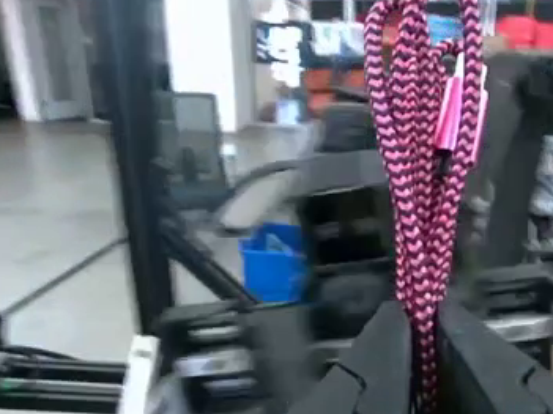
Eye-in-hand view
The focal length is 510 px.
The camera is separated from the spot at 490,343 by 75 millimeters.
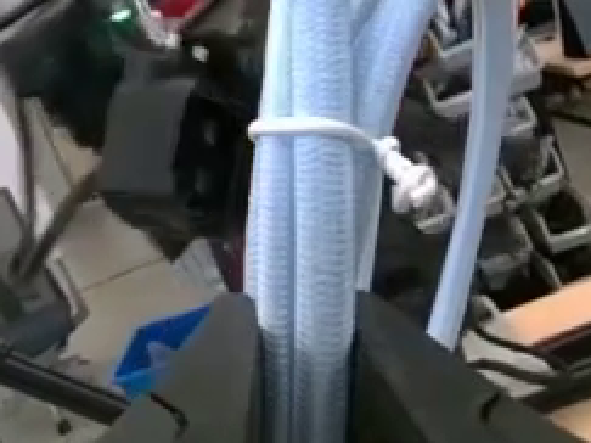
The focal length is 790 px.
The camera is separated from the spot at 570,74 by 2166 millimeters.
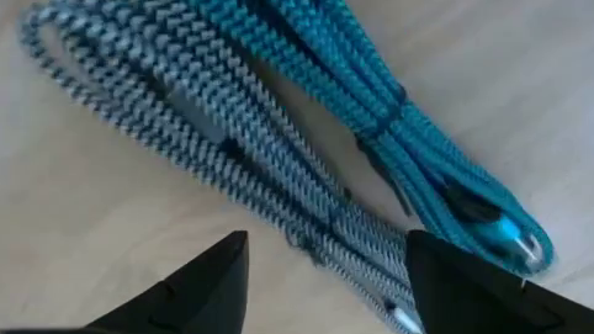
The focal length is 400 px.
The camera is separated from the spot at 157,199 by 112 millimeters.
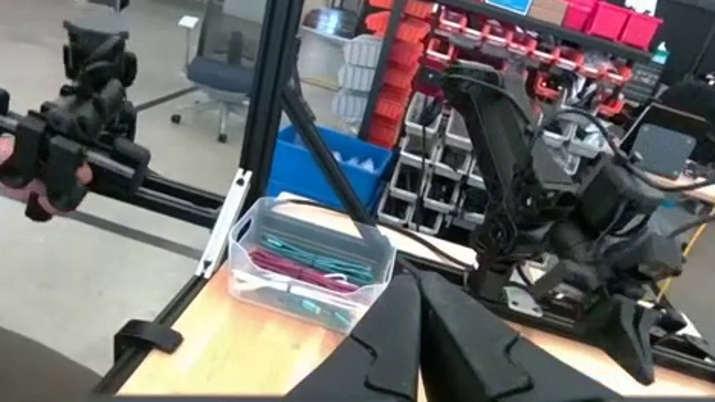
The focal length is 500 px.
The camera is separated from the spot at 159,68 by 4237 millimeters.
